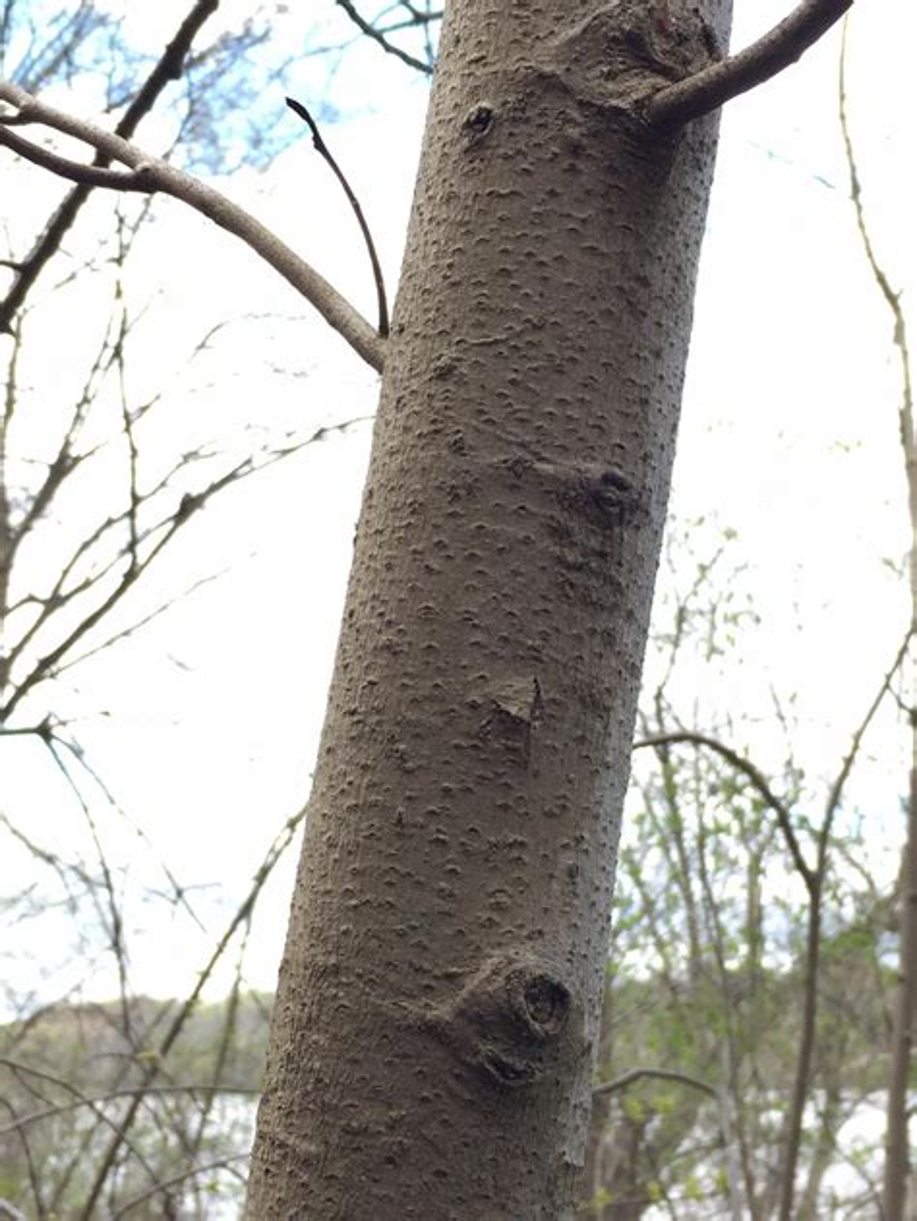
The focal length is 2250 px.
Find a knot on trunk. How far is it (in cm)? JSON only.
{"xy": [509, 1020], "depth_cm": 78.2}
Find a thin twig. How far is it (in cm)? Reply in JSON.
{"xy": [354, 206], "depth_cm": 102.7}
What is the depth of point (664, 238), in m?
0.89
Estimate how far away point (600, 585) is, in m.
0.83
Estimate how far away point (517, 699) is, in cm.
80.2
